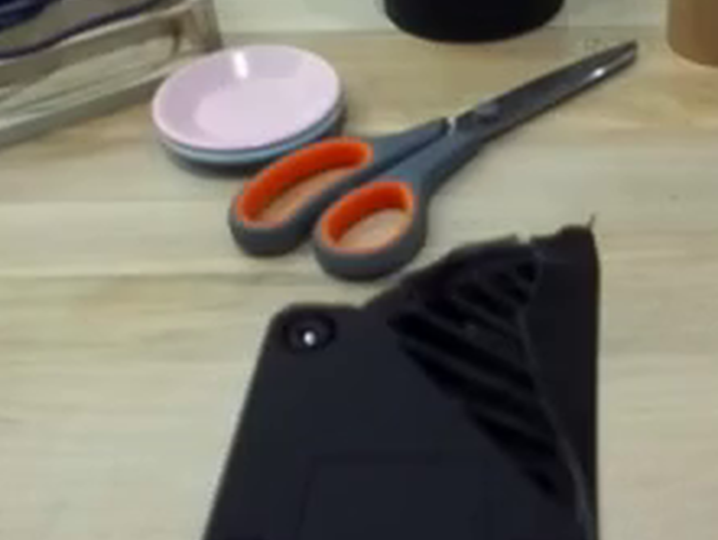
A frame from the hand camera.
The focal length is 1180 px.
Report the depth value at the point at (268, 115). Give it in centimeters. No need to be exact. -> Approximately 52 centimeters.
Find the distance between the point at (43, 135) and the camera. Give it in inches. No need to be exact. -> Approximately 22 inches.
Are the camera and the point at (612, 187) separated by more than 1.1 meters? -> No.
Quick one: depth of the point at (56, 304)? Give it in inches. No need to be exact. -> Approximately 18 inches.
